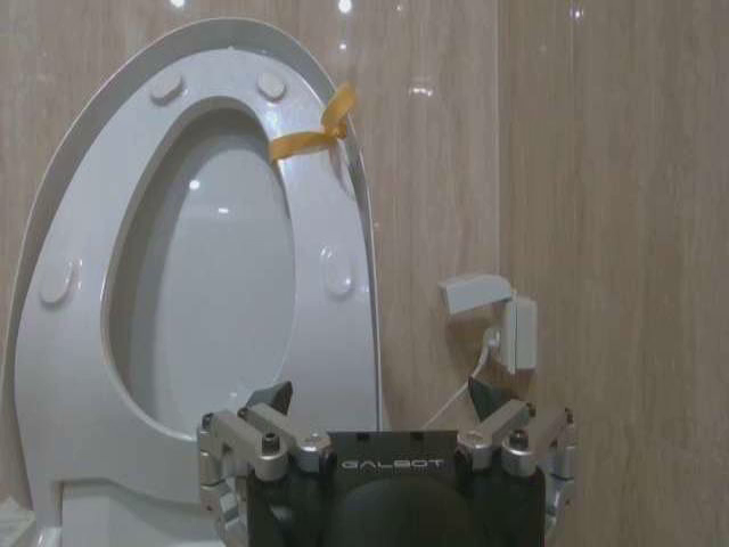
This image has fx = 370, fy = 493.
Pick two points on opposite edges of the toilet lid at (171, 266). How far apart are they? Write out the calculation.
Real span ≈ 35.5 cm
Opposite edges: (30, 281), (370, 247)
Apparent span = √((370 - 30)² + (281 - 247)²) = 342 px
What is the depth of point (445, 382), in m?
0.69
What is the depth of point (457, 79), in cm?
73.8
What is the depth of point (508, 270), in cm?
69.0
